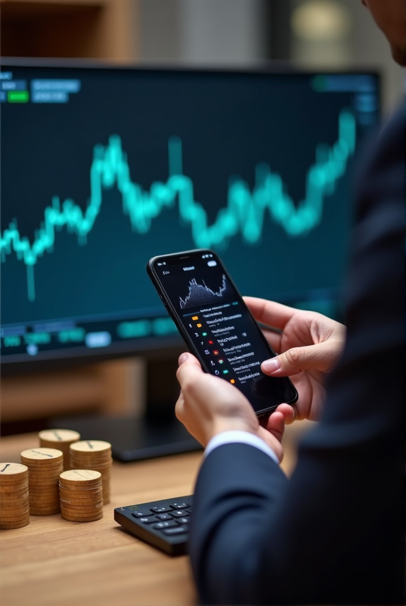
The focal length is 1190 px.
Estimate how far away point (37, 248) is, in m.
1.265
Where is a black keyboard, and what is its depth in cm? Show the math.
Location: (159, 523)
Edge pixels: (114, 515), (187, 528)
Span in pixels = √((187 - 114)² + (528 - 515)²) = 74 px
Physical span ≈ 6.5 cm
Distance from the camera = focal length × physical span / span in pixels = 1190 × 6.5 / 74 = 104.5 cm
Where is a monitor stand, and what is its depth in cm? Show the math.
Location: (144, 427)
Edge pixels: (50, 427), (177, 399)
Span in pixels = √((177 - 50)² + (427 - 399)²) = 130 px
Physical span ≈ 15.0 cm
Distance from the camera = focal length × physical span / span in pixels = 1190 × 15.0 / 130 = 137.3 cm
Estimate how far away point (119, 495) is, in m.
1.154
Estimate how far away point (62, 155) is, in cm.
127.4
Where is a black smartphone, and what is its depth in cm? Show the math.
Location: (218, 325)
Edge pixels: (168, 255), (275, 407)
Span in pixels = √((275 - 168)² + (407 - 255)²) = 186 px
Physical span ≈ 17.3 cm
Distance from the camera = focal length × physical span / span in pixels = 1190 × 17.3 / 186 = 110.7 cm
